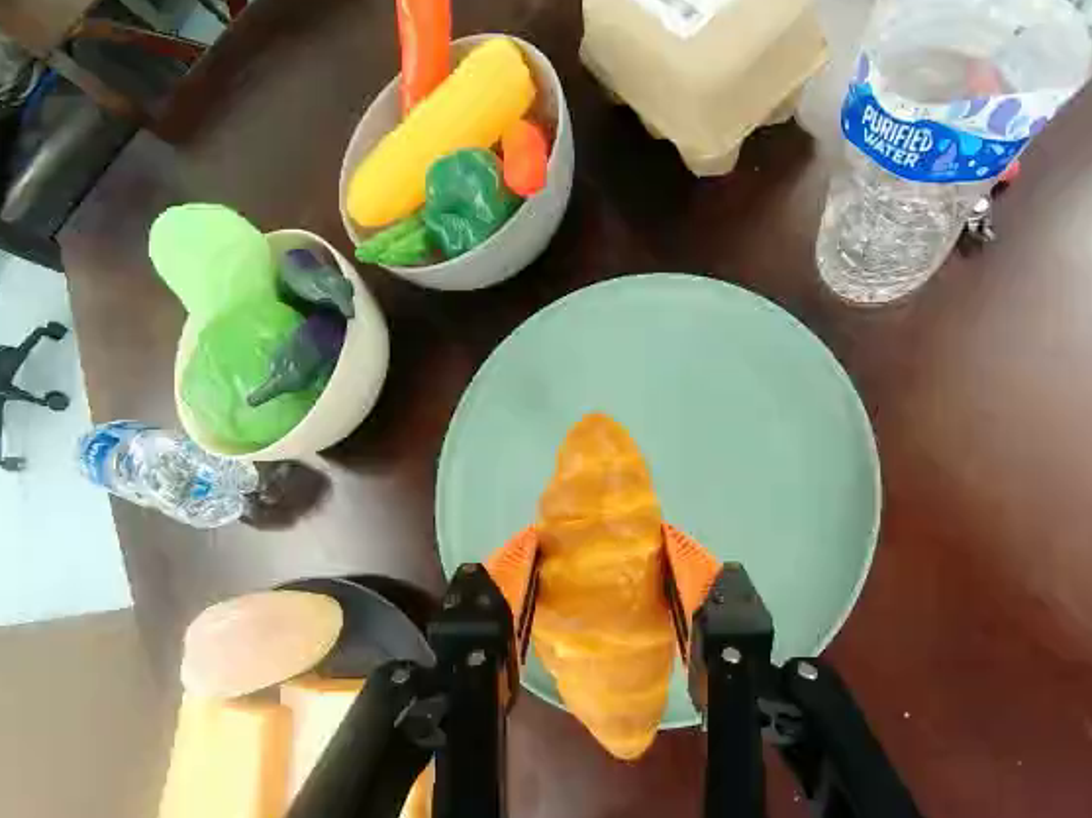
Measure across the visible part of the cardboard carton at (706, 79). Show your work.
Real size ≈ 12.7 cm
Endpoints: (596, 79), (806, 79)
Apparent size = 806 - 596 = 210 px
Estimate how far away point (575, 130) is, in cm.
34.5
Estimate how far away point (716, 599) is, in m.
0.137
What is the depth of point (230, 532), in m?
0.385
